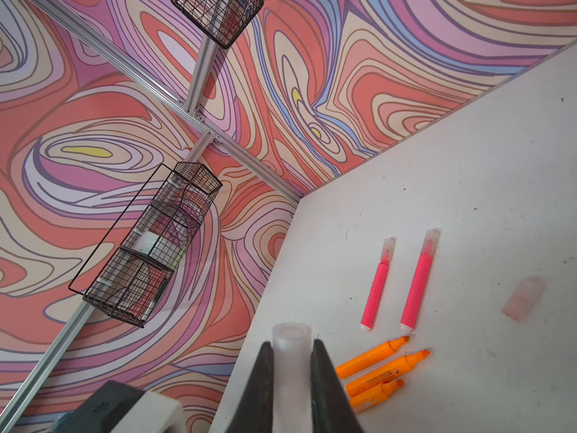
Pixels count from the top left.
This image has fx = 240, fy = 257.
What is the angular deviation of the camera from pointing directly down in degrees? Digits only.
71
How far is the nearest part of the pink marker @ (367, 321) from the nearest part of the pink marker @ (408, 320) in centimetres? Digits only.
4.4
